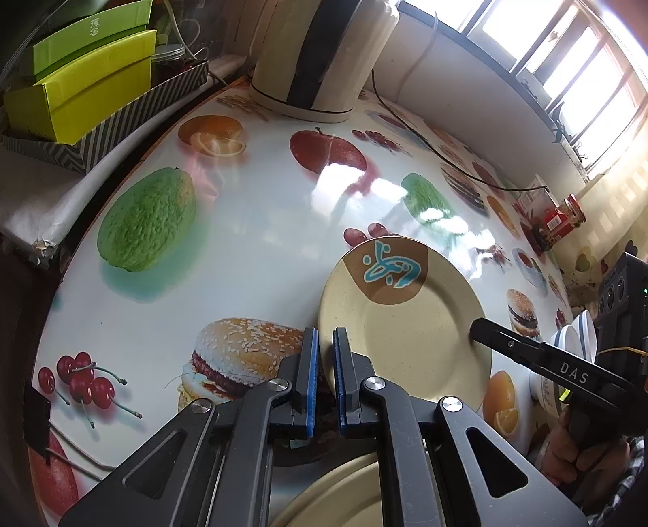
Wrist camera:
[INFO] far object the spot at pixel (140, 374) vs the spot at pixel (451, 172): the spot at pixel (451, 172)
[INFO] the spot at pixel (443, 138) distance from viewpoint: 40.7 cm
[INFO] Euclidean distance the spot at pixel (451, 172) to the spot at pixel (140, 374): 43.4 cm
